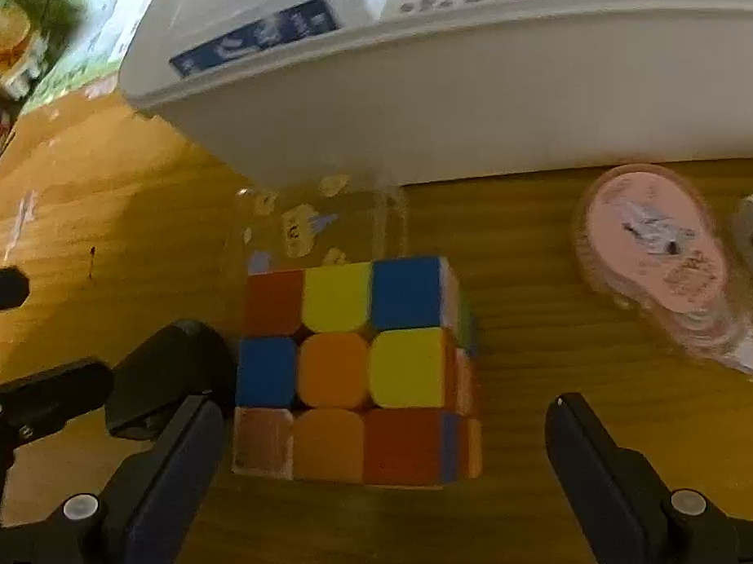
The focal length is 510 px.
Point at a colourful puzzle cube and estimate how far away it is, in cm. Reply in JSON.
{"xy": [355, 372], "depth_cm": 11.6}
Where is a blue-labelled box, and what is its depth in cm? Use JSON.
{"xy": [257, 34], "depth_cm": 12.7}
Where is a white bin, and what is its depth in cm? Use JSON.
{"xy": [542, 99], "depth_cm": 13.2}
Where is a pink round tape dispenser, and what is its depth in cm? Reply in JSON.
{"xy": [657, 246], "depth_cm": 13.7}
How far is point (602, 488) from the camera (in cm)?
8.0
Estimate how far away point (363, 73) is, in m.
0.123
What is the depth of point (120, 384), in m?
0.179
